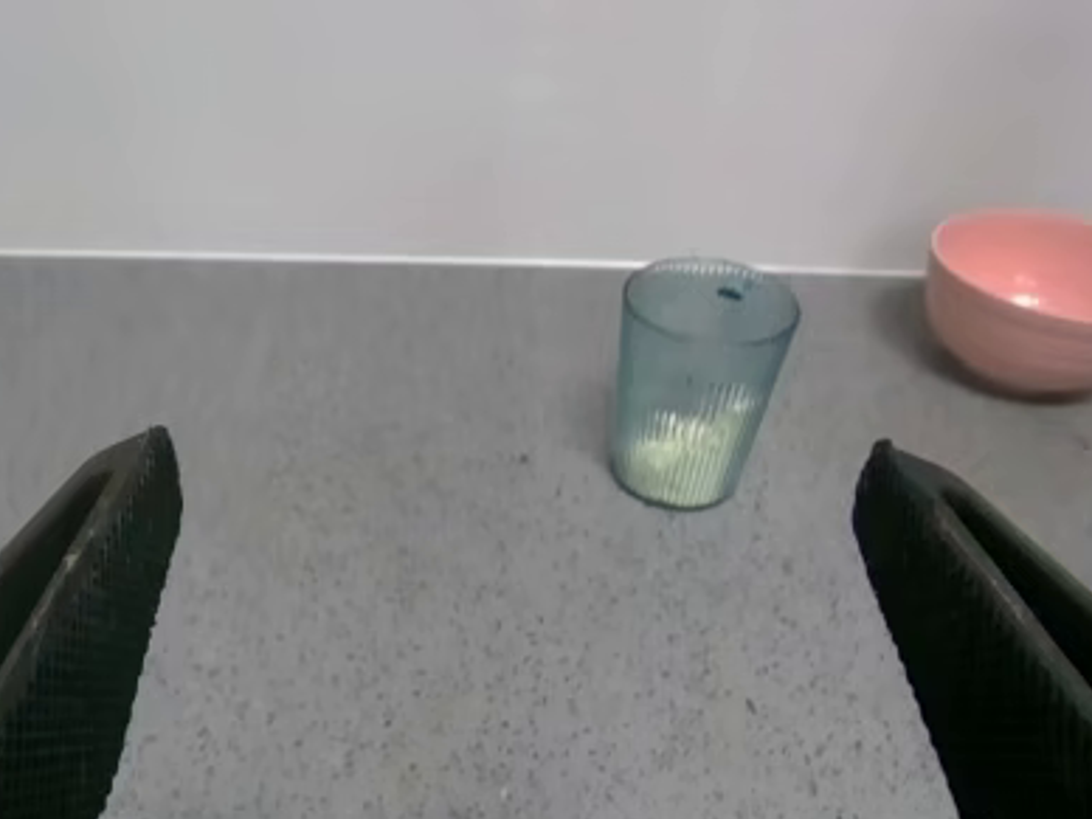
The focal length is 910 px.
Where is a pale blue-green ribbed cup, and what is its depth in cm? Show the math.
Location: (713, 313)
Opposite edges: (695, 507), (714, 260)
Span in pixels = √((714 - 695)² + (507 - 260)²) = 248 px
Physical span ≈ 12.8 cm
Depth = focal length × physical span / span in pixels = 910 × 12.8 / 248 = 47.0 cm
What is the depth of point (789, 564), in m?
0.456
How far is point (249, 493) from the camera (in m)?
0.499
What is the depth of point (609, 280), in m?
0.673
